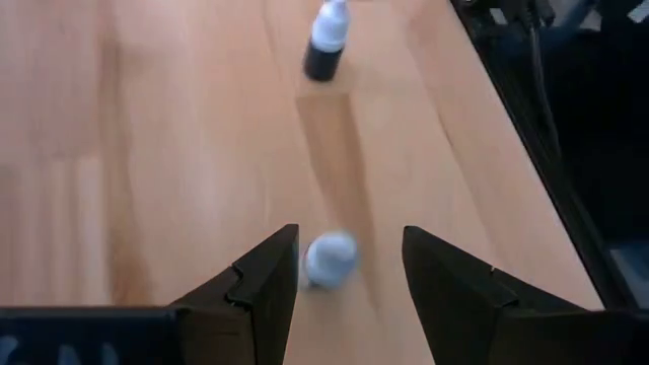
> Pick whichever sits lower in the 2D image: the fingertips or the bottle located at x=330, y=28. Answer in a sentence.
In the 2D image, the fingertips appear lower than the bottle located at x=330, y=28.
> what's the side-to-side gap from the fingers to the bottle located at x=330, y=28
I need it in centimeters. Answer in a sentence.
To line the gripper up with the bottle located at x=330, y=28, it needs to move 0.9cm left.
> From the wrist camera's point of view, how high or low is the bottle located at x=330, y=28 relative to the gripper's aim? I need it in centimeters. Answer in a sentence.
The up/down offset of the bottle located at x=330, y=28 from the tool axis, in the end effector's frame, is 7.2cm up.
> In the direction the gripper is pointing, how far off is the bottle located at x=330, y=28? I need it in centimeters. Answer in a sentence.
The forward offset of the bottle located at x=330, y=28 from the gripper's fingertips along the tool axis is 7.0cm.
